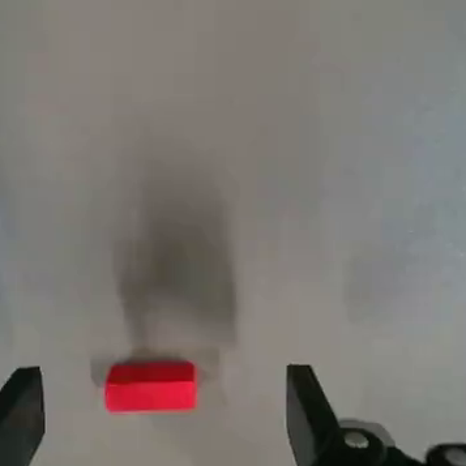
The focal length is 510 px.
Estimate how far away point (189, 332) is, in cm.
18.0
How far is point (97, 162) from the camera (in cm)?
16.7
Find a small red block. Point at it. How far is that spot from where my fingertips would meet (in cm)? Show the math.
Where the fingertips would meet: at (168, 377), depth ~ 15.6 cm
Small red block: at (137, 387), depth ~ 17.4 cm
Ahead = object depth - fingertip depth = 17.4 - 15.6 = 1.8 cm
Right of the fingertips ~ -1.2 cm
Down from the fingertips ~ 1.0 cm
Straight-line distance = sqrt(ahead**2 + right**2 + down**2) = sqrt(1.8**2 + (-1.2)**2 + 1.0**2) = 2.4 cm
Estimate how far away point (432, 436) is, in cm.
18.6
